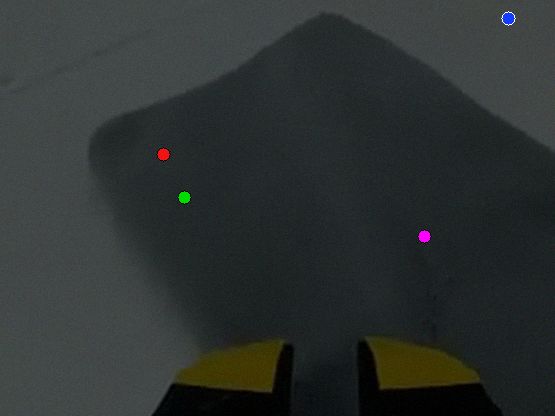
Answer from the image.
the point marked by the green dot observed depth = 21.3 cm
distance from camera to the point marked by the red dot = 23.3 cm
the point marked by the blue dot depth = 33.2 cm
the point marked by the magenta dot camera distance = 18.2 cm
